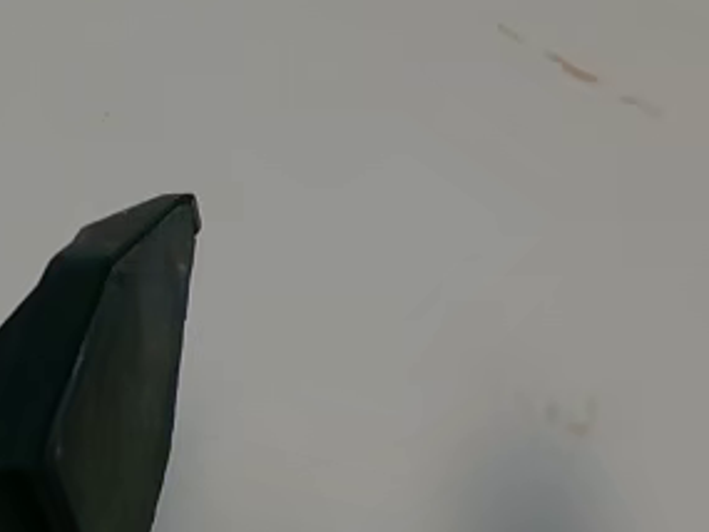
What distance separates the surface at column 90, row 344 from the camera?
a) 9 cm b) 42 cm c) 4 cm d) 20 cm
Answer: a
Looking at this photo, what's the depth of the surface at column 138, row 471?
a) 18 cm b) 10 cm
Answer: b
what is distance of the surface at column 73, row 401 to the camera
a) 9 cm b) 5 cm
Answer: a
